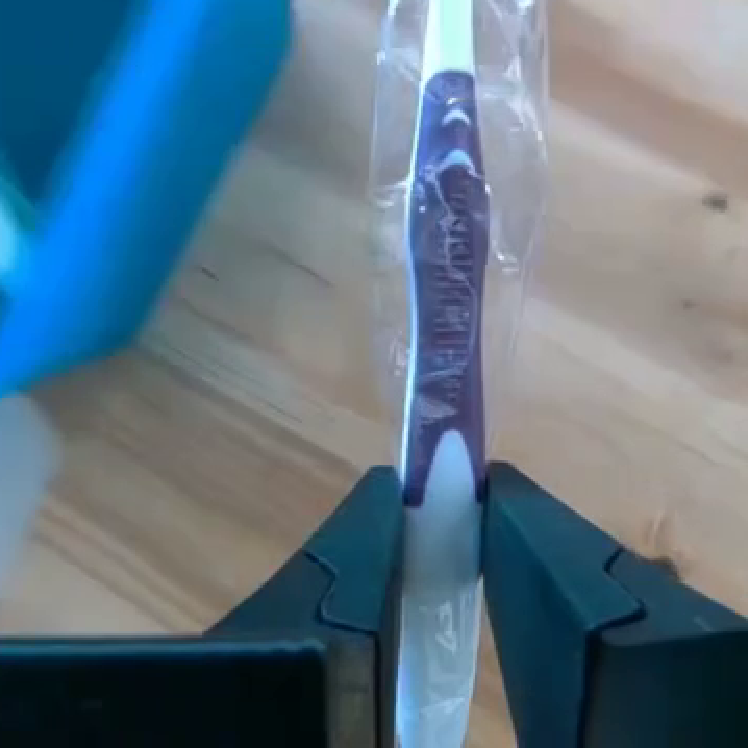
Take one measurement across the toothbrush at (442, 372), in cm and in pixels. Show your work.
Actual size: about 1.0 cm
Opposite edges: (408, 372), (481, 373)
Size in pixels = sqrt((481 - 408)^2 + (373 - 372)^2) = 73 px
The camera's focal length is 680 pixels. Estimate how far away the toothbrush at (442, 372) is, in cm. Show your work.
Distance = focal length * actual size / size in pixels = 680 * 1.0 / 73 = 9.3 cm
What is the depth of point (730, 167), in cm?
16.6
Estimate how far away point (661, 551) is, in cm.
16.9
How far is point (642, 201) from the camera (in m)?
0.167
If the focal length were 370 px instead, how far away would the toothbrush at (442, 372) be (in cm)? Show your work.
Distance = focal length * actual size / size in pixels = 370 * 1.0 / 73 = 5.1 cm
